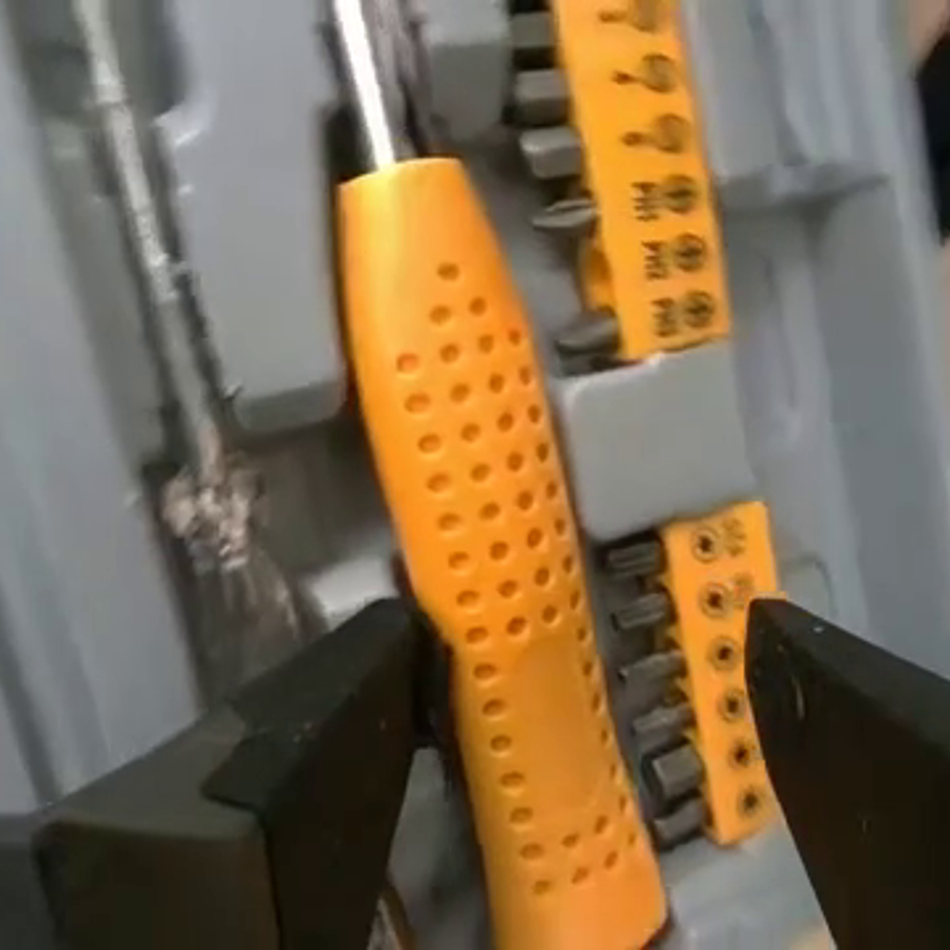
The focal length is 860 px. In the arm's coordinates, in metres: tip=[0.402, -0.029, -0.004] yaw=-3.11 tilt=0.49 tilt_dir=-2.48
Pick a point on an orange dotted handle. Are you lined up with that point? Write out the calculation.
Orange dotted handle: at (492, 531)
Going straight down, the gripper lands at: (576, 632)
Error right in the picture ~ -0.016 m
Error up in the picture ~ 0.015 m
Picture right, in the arm's axes = (cos(yaw), sin(yaw)) = (cos(-3.11), sin(-3.11)) = (-1.000, -0.032)
Picture up, in the arm's axes = (-sin(yaw), cos(yaw)) = (0.032, -1.000)
Move = error right * picture right + error up * picture up = -0.016 * (-1.000, -0.032) + 0.015 * (0.032, -1.000) = (0.016, -0.014) m
New position = tip + move = (0.402, -0.029) + (0.016, -0.014) = (0.418, -0.043) m
Length of the move = sqrt(0.016**2 + (-0.014)**2) = 0.021 m
Lined up (within 0.02 m)? 0.021 >= 0.02, so no
